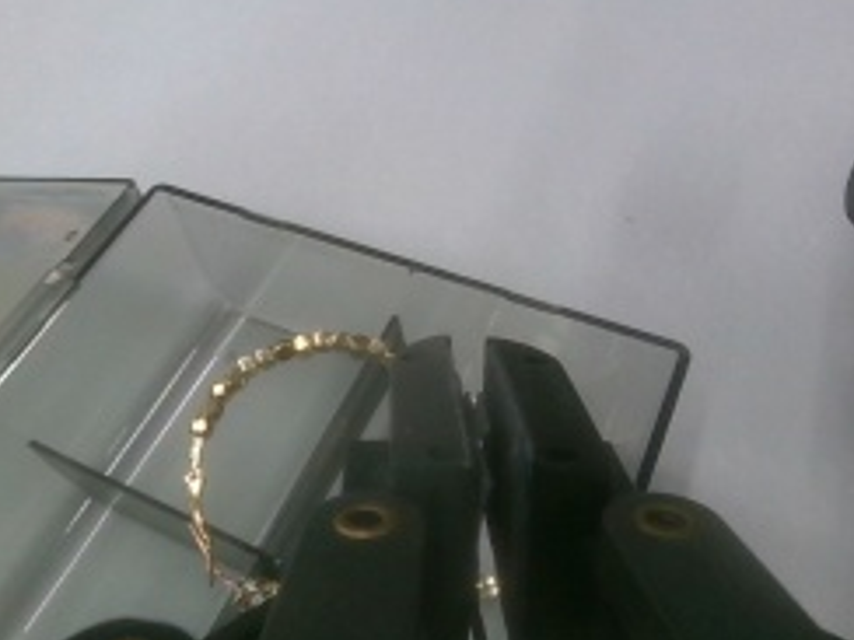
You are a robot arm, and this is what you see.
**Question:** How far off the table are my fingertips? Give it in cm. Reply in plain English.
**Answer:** I'd estimate 6.4cm.

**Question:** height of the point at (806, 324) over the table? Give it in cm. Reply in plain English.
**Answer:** Its height is 0.0cm.

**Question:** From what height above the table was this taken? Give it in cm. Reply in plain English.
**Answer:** The camera is at 16.4cm.

